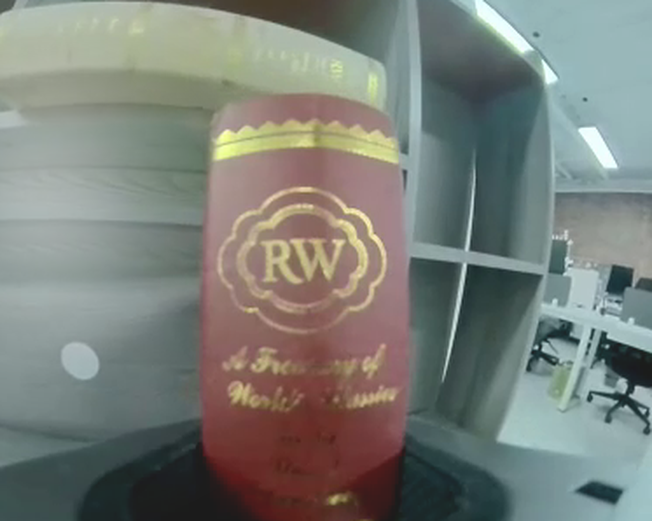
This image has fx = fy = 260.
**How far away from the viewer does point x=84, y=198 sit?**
197 millimetres from the camera.

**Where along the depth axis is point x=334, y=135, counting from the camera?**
Somewhere near 64 millimetres.

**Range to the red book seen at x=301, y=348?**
About 56 millimetres from the camera.

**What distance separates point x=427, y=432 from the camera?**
67 millimetres, roughly.

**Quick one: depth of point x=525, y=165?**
That's 325 millimetres.

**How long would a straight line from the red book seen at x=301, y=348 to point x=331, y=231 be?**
It comes to 27 millimetres.

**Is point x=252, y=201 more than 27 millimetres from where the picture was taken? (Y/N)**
Y

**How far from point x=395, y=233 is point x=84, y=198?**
It's about 287 millimetres.

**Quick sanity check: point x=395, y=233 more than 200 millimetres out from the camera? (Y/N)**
N

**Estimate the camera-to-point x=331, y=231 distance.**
The depth is 61 millimetres.

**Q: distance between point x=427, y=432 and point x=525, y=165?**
~406 millimetres

